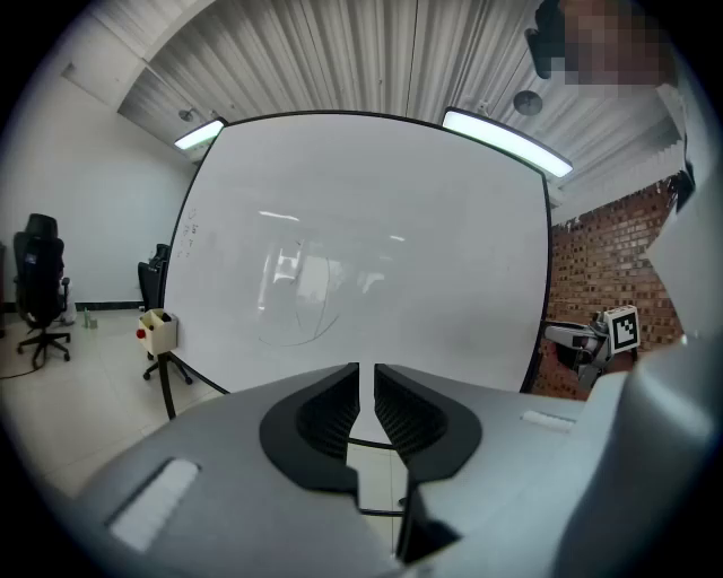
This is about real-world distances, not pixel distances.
Q: how far away is the point at 351,151 from the point at 332,274
A: approximately 30.0 cm
Q: what is distance of the point at 423,265 to the camera
A: approximately 32.7 cm
Q: I want to know how far the point at 252,193 is from the camera.
A: approximately 36.3 cm
Q: Find the distance between the point at 351,151 and the camera.
A: approximately 34.6 cm
